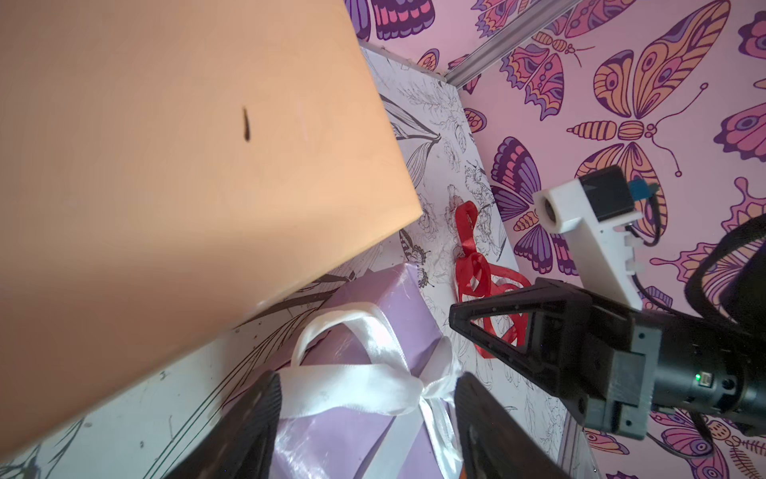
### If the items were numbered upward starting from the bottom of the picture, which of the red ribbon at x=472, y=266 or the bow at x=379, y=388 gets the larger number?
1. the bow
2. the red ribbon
2

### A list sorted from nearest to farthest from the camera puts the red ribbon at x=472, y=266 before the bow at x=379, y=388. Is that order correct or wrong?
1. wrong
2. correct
1

